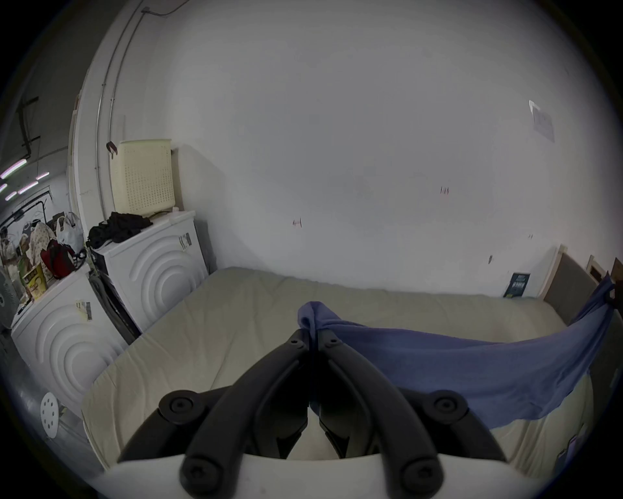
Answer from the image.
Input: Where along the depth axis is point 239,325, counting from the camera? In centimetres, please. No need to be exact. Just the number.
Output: 60
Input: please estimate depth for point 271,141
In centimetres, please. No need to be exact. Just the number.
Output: 74
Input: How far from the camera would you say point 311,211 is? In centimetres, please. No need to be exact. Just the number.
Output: 82
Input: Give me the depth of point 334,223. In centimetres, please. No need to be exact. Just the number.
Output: 81
